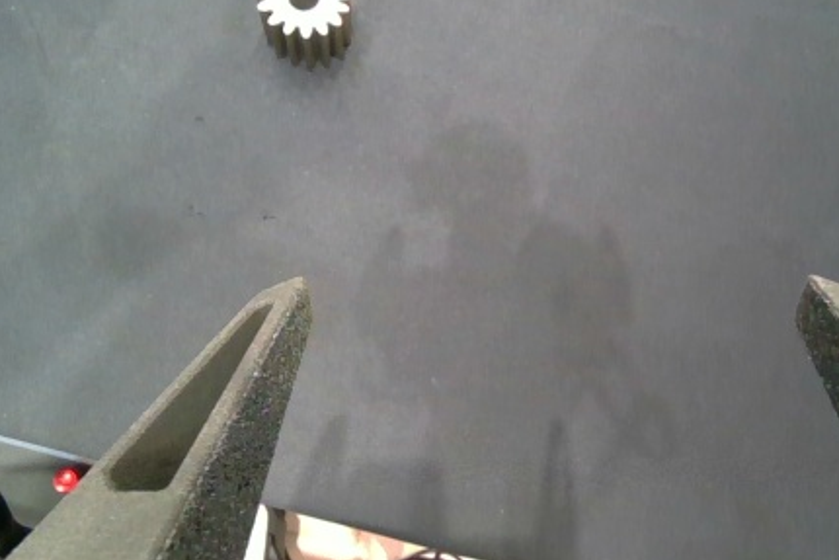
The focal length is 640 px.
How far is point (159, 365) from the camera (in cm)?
27.9
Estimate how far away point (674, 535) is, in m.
0.31
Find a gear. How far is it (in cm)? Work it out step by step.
Position in the image: (307, 32)
Opposite edges: (262, 21), (350, 21)
Size in pixels = 350 - 262 = 88 px
Actual size ≈ 4.0 cm
Distance from the camera = focal length * actual size / size in pixels = 640 * 4.0 / 88 = 29.1 cm
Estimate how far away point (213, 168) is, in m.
0.30
